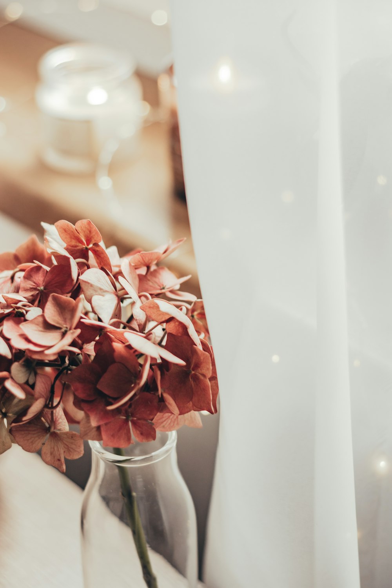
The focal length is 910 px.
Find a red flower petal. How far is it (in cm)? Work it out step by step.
Location: (151, 348)
Edge pixels: (124, 335), (184, 364)
Span in pixels = √((184 − 124)² + (364 − 335)²) = 67 px
Real span ≈ 2.7 cm
Distance = focal length × real span ÷ span in pixels = 910 × 2.7 ÷ 67 = 36.7 cm
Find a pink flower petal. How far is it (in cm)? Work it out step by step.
Location: (169, 312)
Edge pixels: (144, 302), (201, 344)
Span in pixels = √((201 − 144)² + (344 − 302)²) = 71 px
Real span ≈ 2.9 cm
Distance = focal length × real span ÷ span in pixels = 910 × 2.9 ÷ 71 = 37.2 cm
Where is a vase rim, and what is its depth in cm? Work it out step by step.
Location: (136, 458)
Edge pixels: (99, 457), (175, 446)
Span in pixels = √((175 − 99)² + (457 − 446)²) = 77 px
Real span ≈ 3.4 cm
Distance = focal length × real span ÷ span in pixels = 910 × 3.4 ÷ 77 = 40.2 cm
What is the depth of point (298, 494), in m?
0.447
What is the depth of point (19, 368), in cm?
36.4
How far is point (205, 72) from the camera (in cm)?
41.1
